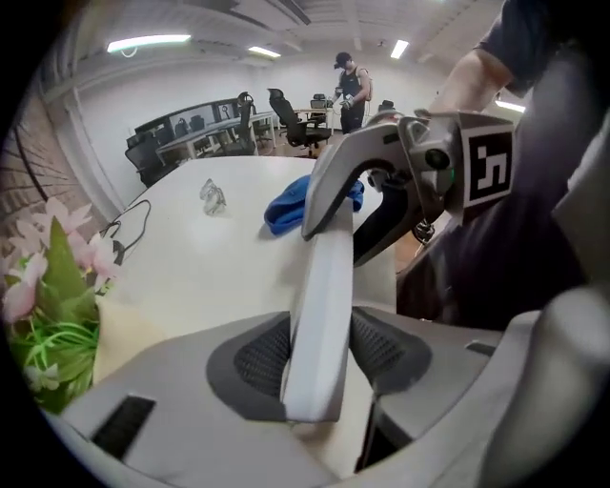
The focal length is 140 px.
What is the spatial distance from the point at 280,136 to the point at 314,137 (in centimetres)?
201.2

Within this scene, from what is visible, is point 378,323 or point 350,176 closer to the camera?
point 378,323

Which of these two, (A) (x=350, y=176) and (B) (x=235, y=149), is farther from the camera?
(B) (x=235, y=149)

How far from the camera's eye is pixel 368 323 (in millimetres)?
73

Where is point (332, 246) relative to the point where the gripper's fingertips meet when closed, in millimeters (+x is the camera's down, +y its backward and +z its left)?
(-47, -4, -5)

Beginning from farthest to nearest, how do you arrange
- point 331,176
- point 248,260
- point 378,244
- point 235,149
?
point 235,149 → point 248,260 → point 378,244 → point 331,176

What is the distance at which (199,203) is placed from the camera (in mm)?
252

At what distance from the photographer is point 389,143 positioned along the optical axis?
0.279ft

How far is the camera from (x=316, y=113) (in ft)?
9.30

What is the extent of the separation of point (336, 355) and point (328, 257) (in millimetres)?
67

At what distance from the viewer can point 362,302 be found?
0.13 metres

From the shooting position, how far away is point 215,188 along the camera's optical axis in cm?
28.4

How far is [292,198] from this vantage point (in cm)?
19.3

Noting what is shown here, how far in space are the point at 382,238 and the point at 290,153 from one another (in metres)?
2.86

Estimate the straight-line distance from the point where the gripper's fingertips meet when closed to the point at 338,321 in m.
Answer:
0.03

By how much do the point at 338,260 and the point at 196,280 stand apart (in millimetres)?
175

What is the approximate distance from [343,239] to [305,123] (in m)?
2.19

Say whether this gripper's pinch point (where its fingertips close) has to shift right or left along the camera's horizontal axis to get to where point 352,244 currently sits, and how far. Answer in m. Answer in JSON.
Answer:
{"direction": "right", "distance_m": 0.022}

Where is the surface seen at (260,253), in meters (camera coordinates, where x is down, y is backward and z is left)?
(0.019, -0.175, 0.071)

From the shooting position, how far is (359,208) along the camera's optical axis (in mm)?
225

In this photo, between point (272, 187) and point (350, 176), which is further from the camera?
point (272, 187)

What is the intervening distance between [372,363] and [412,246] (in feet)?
4.15

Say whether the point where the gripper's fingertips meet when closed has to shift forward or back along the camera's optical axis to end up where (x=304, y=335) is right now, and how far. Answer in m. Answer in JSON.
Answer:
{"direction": "back", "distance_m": 0.033}

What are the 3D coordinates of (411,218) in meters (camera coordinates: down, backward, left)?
(-0.018, -0.117, -0.087)

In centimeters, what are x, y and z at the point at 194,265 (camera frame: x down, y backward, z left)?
(3.7, -15.9, 16.5)

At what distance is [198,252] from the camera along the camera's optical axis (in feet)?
0.57

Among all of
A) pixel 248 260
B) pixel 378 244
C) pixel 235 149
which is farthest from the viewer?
pixel 235 149
